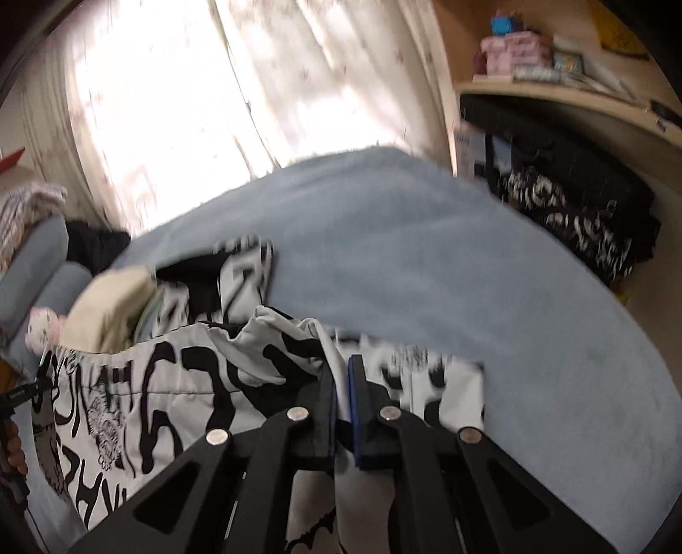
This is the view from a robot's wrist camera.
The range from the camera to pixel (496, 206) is 0.427 m.
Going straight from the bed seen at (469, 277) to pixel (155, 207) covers 1.432 m.
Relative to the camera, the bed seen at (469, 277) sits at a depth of 0.313 m.
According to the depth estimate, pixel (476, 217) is 0.413 m from the camera.
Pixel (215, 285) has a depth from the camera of 0.421 m.
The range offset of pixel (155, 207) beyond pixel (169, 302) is 0.642 m.
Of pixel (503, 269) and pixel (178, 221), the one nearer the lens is pixel (503, 269).
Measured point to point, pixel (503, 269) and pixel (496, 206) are 0.203 m apart.
